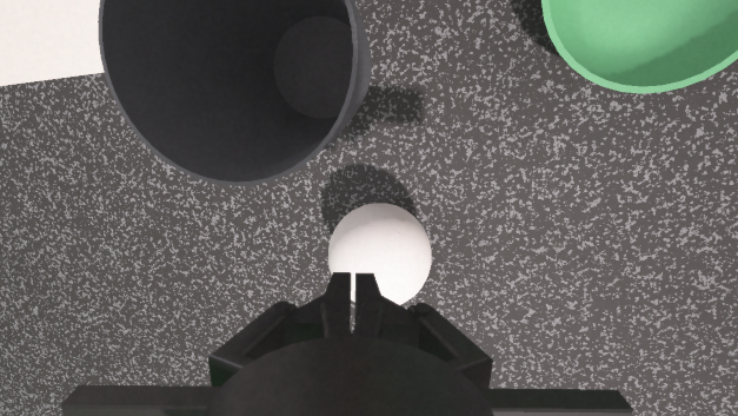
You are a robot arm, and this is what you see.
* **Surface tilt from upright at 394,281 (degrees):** 68°
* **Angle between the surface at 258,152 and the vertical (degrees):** 4°
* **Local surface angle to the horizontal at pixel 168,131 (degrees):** 88°
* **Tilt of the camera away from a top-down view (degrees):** 21°
